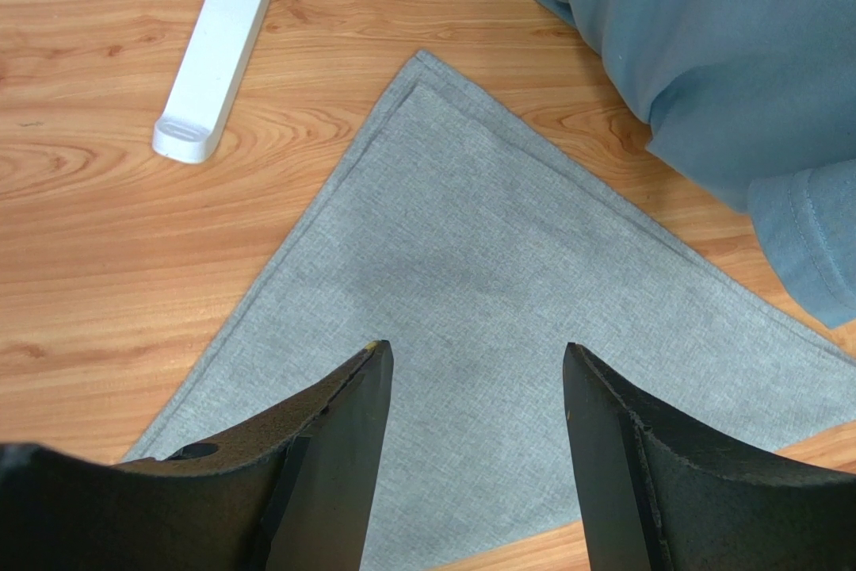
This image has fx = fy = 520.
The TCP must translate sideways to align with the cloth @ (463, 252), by 1.2 centimetres left.
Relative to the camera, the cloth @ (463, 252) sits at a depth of 36.5 centimetres.
